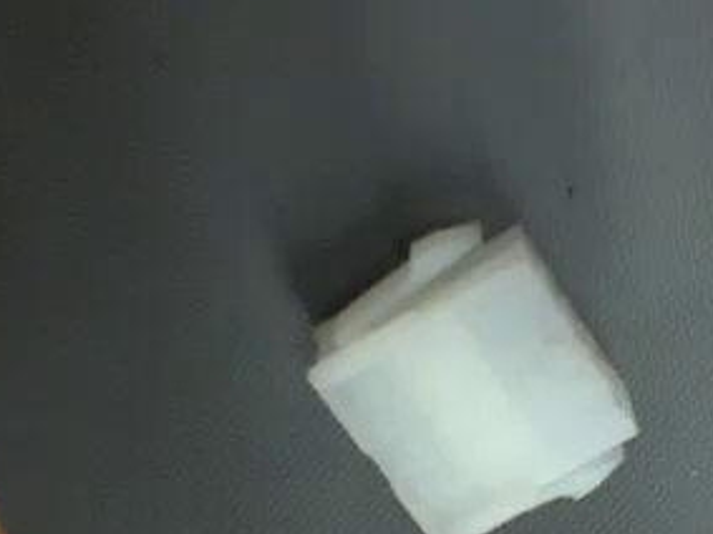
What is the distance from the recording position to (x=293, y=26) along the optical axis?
0.498 ft

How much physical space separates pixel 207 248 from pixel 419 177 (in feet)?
0.076

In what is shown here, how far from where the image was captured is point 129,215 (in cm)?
16.0

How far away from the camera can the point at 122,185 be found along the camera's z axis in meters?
0.159

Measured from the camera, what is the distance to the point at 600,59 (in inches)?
5.92

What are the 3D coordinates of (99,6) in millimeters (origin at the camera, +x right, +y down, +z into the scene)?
(-24, -24, 153)

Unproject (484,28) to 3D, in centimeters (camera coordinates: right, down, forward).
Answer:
(1.2, -2.3, 15.0)

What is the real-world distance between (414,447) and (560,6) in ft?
0.150

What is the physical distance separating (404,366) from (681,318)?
3.1cm

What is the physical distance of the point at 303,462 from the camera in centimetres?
16.9

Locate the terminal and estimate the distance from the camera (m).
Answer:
[474,389], 0.153 m

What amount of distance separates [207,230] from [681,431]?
0.055m

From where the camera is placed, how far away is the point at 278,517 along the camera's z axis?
0.172 m

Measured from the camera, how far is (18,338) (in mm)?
166

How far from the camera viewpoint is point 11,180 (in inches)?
6.28
